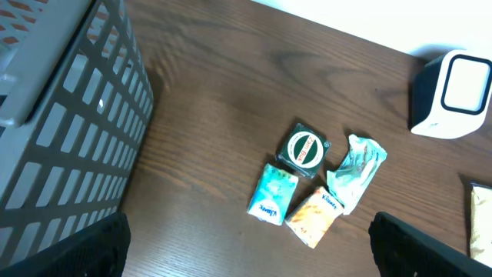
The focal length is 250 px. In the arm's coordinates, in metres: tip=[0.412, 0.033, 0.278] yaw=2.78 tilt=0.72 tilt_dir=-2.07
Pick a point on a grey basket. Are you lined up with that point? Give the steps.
Grey basket: at (75, 114)
Where the gripper would land if it went straight down: (222, 210)
Error right in the picture ~ -0.107 m
Error up in the picture ~ 0.064 m
Picture right, in the arm's axes = (cos(yaw), sin(yaw)) = (cos(2.78), sin(2.78)) = (-0.935, 0.354)
Picture up, in the arm's axes = (-sin(yaw), cos(yaw)) = (-0.354, -0.935)
Move = error right * picture right + error up * picture up = -0.107 * (-0.935, 0.354) + 0.064 * (-0.354, -0.935) = (0.077, -0.098) m
New position = tip + move = (0.412, 0.033) + (0.077, -0.098) = (0.489, -0.065) m
Distance to move = sqrt(0.077**2 + (-0.098)**2) = 0.125 m
Lined up (within 0.02 m)? 0.125 >= 0.02, so no
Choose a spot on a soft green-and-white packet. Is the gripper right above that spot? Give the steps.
Soft green-and-white packet: at (347, 181)
Where the gripper would land if it went straight down: (222, 210)
Error right in the picture ~ 0.178 m
Error up in the picture ~ 0.043 m
Picture right, in the arm's axes = (cos(yaw), sin(yaw)) = (cos(2.78), sin(2.78)) = (-0.935, 0.354)
Picture up, in the arm's axes = (-sin(yaw), cos(yaw)) = (-0.354, -0.935)
Move = error right * picture right + error up * picture up = 0.178 * (-0.935, 0.354) + 0.043 * (-0.354, -0.935) = (-0.182, 0.023) m
New position = tip + move = (0.412, 0.033) + (-0.182, 0.023) = (0.230, 0.056) m
Distance to move = sqrt((-0.182)**2 + 0.023**2) = 0.183 m
Lined up (within 0.02 m)? 0.183 >= 0.02, so no
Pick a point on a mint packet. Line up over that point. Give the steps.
Mint packet: at (277, 183)
Where the gripper would land if it went straight down: (222, 210)
Error right in the picture ~ 0.076 m
Error up in the picture ~ 0.038 m
Picture right, in the arm's axes = (cos(yaw), sin(yaw)) = (cos(2.78), sin(2.78)) = (-0.935, 0.354)
Picture up, in the arm's axes = (-sin(yaw), cos(yaw)) = (-0.354, -0.935)
Move = error right * picture right + error up * picture up = 0.076 * (-0.935, 0.354) + 0.038 * (-0.354, -0.935) = (-0.085, -0.009) m
New position = tip + move = (0.412, 0.033) + (-0.085, -0.009) = (0.327, 0.024) m
Distance to move = sqrt((-0.085)**2 + (-0.009)**2) = 0.085 m
Already lined up (within 0.02 m)? 0.085 >= 0.02, so no
